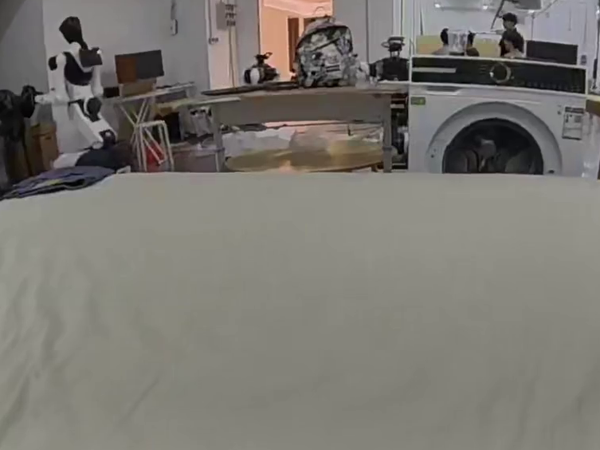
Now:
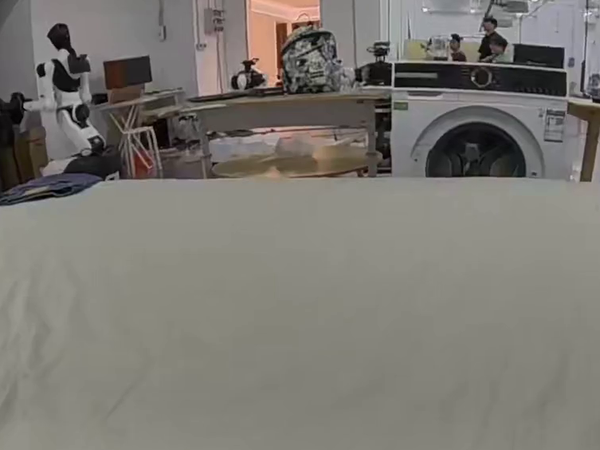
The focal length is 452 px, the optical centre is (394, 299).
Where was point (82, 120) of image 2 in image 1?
[93, 114]
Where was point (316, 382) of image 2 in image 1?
[345, 385]
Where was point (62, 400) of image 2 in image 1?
[77, 401]
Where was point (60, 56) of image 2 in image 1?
[72, 49]
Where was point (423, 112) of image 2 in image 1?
[440, 107]
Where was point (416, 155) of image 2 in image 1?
[432, 151]
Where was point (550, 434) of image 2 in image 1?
[589, 440]
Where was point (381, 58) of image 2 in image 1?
[395, 53]
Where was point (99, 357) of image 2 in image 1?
[115, 356]
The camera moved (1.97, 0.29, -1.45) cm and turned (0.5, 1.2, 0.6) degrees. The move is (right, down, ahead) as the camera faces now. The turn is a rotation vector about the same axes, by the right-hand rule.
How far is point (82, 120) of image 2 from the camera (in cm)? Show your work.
In image 1: (93, 114)
Lens distortion: too large to triangulate
Depth by eye ≈ 306.2 cm
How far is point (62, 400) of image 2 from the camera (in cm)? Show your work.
In image 1: (77, 401)
Lens distortion: too large to triangulate
Depth by eye ≈ 33.7 cm
